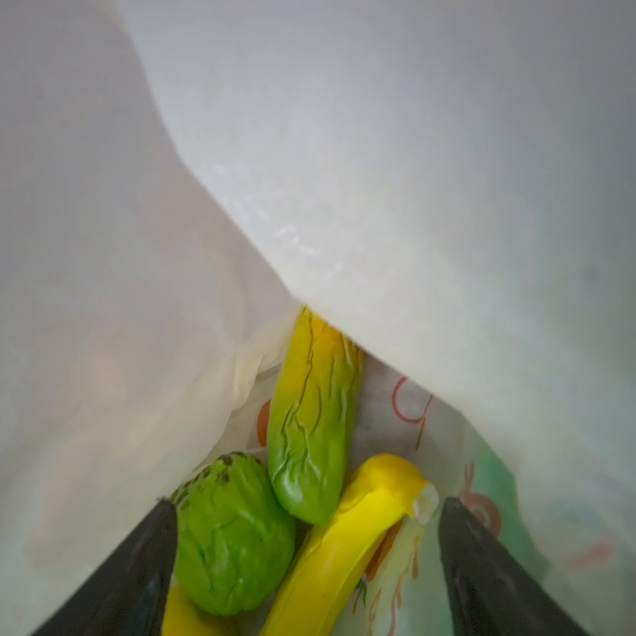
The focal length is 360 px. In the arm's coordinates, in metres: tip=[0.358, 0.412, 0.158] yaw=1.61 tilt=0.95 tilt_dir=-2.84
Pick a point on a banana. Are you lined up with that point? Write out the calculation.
Banana: pixel (356, 539)
Spot straight below the gripper: (369, 504)
Error right in the picture ~ -0.009 m
Error up in the picture ~ -0.015 m
Picture right, in the arm's axes = (cos(yaw), sin(yaw)) = (cos(1.61), sin(1.61)) = (-0.039, 0.999)
Picture up, in the arm's axes = (-sin(yaw), cos(yaw)) = (-0.999, -0.039)
Move = error right * picture right + error up * picture up = -0.009 * (-0.039, 0.999) + (-0.015) * (-0.999, -0.039) = (0.015, -0.008) m
Goal = tip + move = (0.358, 0.412) + (0.015, -0.008) = (0.373, 0.404) m
Distance to move = sqrt(0.015**2 + (-0.008)**2) = 0.017 m
Lined up (within 0.02 m)? 0.017 < 0.02, so yes
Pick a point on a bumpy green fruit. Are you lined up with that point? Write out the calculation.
Bumpy green fruit: pixel (235, 544)
Spot straight below the gripper: (369, 504)
Error right in the picture ~ -0.063 m
Error up in the picture ~ -0.016 m
Picture right, in the arm's axes = (cos(yaw), sin(yaw)) = (cos(1.61), sin(1.61)) = (-0.039, 0.999)
Picture up, in the arm's axes = (-sin(yaw), cos(yaw)) = (-0.999, -0.039)
Move = error right * picture right + error up * picture up = -0.063 * (-0.039, 0.999) + (-0.016) * (-0.999, -0.039) = (0.018, -0.062) m
Goal = tip + move = (0.358, 0.412) + (0.018, -0.062) = (0.376, 0.350) m
Distance to move = sqrt(0.018**2 + (-0.062)**2) = 0.065 m
Lined up (within 0.02 m)? 0.065 >= 0.02, so no
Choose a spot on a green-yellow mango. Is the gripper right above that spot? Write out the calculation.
Green-yellow mango: pixel (311, 430)
Spot straight below the gripper: (369, 504)
Error right in the picture ~ -0.025 m
Error up in the picture ~ 0.032 m
Picture right, in the arm's axes = (cos(yaw), sin(yaw)) = (cos(1.61), sin(1.61)) = (-0.039, 0.999)
Picture up, in the arm's axes = (-sin(yaw), cos(yaw)) = (-0.999, -0.039)
Move = error right * picture right + error up * picture up = -0.025 * (-0.039, 0.999) + 0.032 * (-0.999, -0.039) = (-0.031, -0.026) m
Goal = tip + move = (0.358, 0.412) + (-0.031, -0.026) = (0.327, 0.386) m
Distance to move = sqrt((-0.031)**2 + (-0.026)**2) = 0.040 m
Lined up (within 0.02 m)? 0.040 >= 0.02, so no
